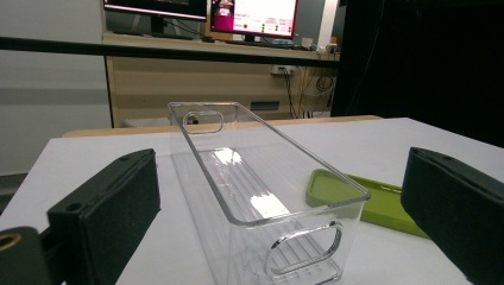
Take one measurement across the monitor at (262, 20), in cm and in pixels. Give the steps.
True size ~ 62.0 cm
Opposite edges: (210, 20), (295, 20)
Apparent size = 295 - 210 = 85 px
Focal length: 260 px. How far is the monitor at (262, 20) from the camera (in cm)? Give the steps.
Distance from the camera = focal length * true size / apparent size = 260 * 62.0 / 85 = 189.6 cm
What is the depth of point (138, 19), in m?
1.88
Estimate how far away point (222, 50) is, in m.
1.45
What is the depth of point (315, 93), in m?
1.89
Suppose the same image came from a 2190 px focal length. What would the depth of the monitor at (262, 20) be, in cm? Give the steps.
Distance from the camera = focal length * true size / apparent size = 2190 * 62.0 / 85 = 1597.4 cm
